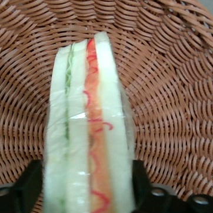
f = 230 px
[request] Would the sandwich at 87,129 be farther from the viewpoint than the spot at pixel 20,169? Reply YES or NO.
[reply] NO
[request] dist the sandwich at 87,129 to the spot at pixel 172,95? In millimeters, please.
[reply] I'd say 113mm.
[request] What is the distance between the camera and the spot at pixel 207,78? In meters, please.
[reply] I'd estimate 0.192m.
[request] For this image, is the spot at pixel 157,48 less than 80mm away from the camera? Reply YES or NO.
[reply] NO
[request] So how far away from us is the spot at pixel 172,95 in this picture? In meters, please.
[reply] The camera is 0.220m from the spot at pixel 172,95.
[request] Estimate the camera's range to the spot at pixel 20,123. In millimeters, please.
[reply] It's roughly 225mm from the lens.
